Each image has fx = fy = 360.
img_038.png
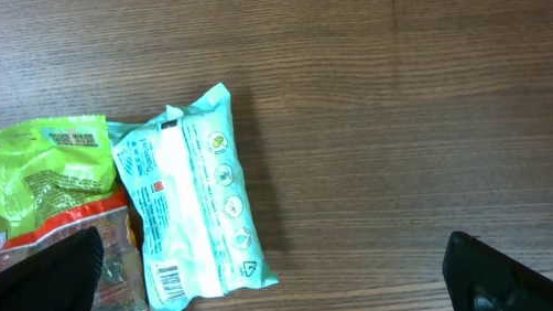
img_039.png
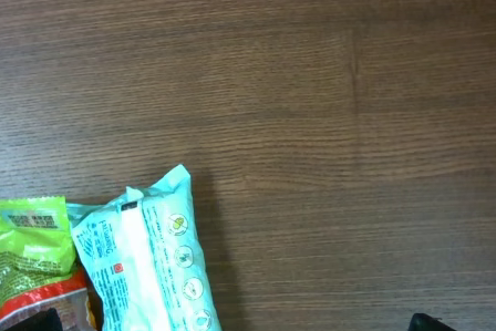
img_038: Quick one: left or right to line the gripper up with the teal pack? left
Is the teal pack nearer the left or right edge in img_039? left
